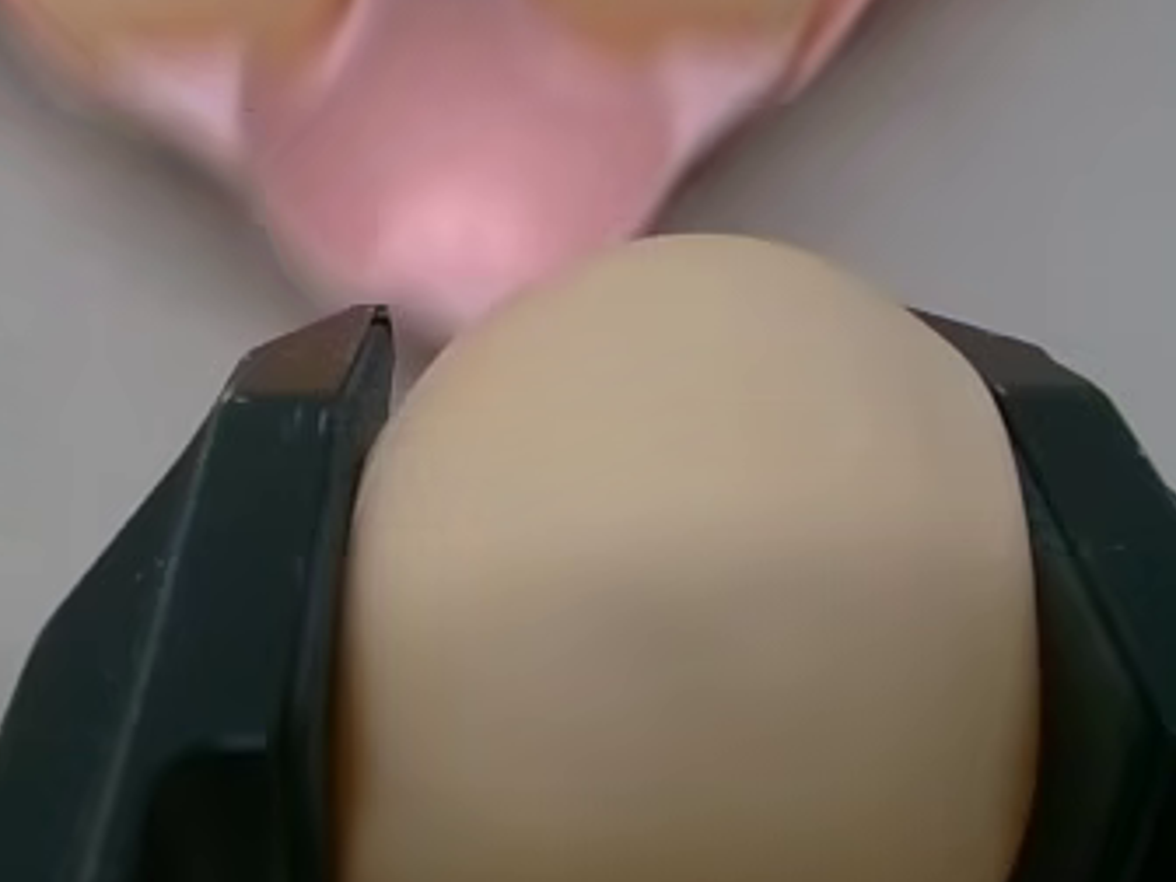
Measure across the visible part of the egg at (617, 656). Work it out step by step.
True span ~ 3.4 cm
Endpoints: (344, 656), (1034, 656)
Span in pixels = 1034 - 344 = 690 px
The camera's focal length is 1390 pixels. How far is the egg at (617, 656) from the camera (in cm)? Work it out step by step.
Distance from the camera = focal length * true span / span in pixels = 1390 * 3.4 / 690 = 6.8 cm
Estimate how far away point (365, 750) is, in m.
0.065
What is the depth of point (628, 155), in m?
0.164
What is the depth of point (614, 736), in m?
0.063
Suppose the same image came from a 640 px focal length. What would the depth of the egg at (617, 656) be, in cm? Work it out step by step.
Distance from the camera = focal length * true span / span in pixels = 640 * 3.4 / 690 = 3.2 cm
